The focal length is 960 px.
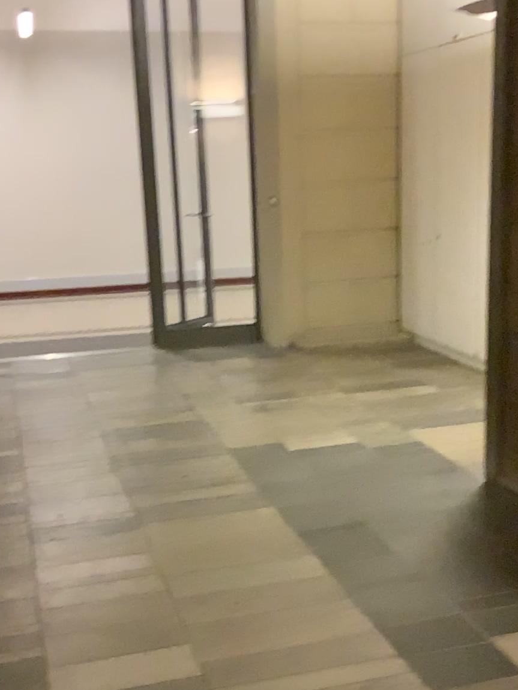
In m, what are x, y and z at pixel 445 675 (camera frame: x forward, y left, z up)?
(2.77, -0.55, -0.97)

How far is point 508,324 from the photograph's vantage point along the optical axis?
4100mm

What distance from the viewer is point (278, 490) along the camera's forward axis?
4.36 m

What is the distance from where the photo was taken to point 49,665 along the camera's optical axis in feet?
9.56

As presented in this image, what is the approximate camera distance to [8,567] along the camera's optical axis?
11.9 feet

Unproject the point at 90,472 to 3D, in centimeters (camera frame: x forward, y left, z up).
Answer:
(467, 82, -62)

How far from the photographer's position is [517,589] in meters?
3.32

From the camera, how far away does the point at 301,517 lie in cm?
404

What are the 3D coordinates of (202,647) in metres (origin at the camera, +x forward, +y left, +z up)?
(2.99, 0.18, -0.96)

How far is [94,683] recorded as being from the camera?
9.18ft

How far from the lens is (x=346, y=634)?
9.98 ft

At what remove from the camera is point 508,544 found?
3.69 meters
